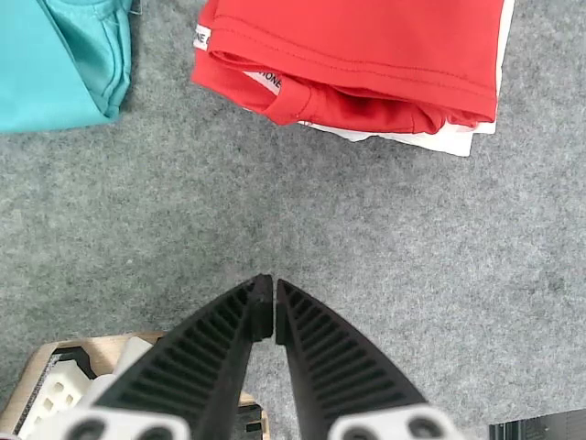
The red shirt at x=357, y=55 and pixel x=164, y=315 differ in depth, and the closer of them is the red shirt at x=357, y=55.
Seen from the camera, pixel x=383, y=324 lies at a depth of 27 cm.
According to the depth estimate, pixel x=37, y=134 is 21 cm from the camera.
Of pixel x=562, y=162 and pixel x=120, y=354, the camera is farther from pixel x=562, y=162.
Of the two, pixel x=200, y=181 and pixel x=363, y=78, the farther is pixel x=200, y=181.
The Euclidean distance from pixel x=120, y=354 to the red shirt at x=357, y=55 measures 20 cm.
